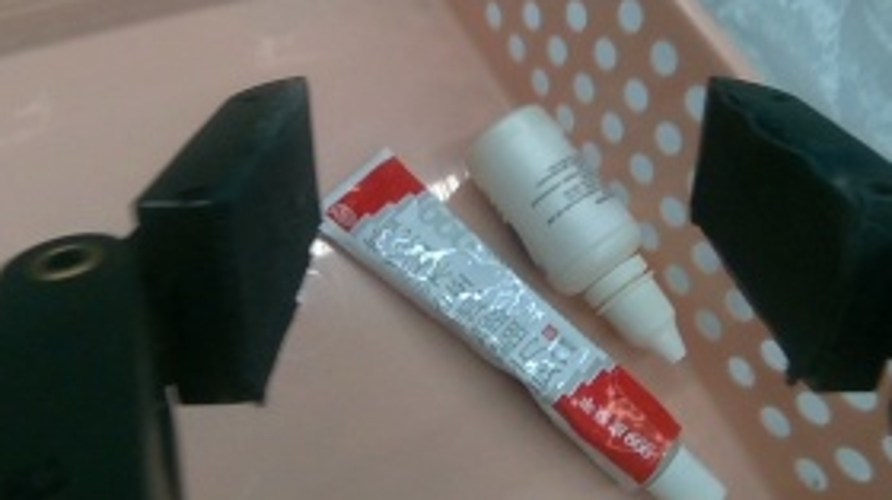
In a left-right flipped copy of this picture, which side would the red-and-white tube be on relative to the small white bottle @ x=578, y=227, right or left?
right

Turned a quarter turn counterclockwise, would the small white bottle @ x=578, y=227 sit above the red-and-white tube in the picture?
yes

